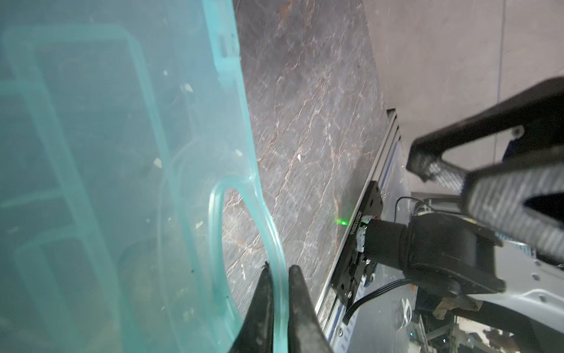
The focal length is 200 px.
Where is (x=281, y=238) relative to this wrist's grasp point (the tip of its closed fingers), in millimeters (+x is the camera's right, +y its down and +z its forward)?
(0, 15, 102)

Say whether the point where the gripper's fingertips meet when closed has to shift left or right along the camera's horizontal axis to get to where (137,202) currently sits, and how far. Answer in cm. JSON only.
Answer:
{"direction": "left", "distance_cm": 8.2}

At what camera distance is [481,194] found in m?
0.061

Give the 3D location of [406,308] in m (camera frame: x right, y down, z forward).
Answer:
(0.337, 0.350, 0.529)

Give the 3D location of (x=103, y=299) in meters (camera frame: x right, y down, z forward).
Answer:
(-0.091, 0.063, 0.101)

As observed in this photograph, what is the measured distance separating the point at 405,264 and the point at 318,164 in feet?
0.546

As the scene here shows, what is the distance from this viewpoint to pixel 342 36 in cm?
28.5

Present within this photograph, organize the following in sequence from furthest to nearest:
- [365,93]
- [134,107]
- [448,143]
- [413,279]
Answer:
[365,93] > [413,279] > [134,107] > [448,143]

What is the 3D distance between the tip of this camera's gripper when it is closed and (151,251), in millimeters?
80

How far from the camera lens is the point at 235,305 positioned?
15.8cm

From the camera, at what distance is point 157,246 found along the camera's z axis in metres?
0.118

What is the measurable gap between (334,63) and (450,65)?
0.933 ft

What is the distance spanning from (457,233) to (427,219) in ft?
0.105

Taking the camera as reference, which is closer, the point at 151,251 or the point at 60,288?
the point at 60,288

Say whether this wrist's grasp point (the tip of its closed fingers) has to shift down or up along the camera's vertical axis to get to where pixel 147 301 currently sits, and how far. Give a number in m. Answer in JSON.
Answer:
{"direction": "down", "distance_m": 0.022}

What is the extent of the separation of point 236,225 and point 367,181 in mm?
283

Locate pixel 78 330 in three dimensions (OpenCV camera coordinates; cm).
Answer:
(-9.8, 7.3, 9.5)

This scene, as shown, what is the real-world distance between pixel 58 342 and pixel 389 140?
0.516 m

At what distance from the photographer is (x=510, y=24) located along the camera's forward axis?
0.318 m

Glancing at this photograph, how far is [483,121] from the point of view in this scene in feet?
0.278

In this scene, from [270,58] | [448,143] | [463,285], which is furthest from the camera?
[463,285]

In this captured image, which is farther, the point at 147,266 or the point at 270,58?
the point at 270,58

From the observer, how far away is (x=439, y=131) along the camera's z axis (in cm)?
9.1

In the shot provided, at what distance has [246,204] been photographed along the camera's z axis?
6.47 inches

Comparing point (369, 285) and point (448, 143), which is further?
point (369, 285)

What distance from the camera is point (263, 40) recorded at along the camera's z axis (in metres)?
0.178

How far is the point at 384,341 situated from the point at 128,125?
577 millimetres
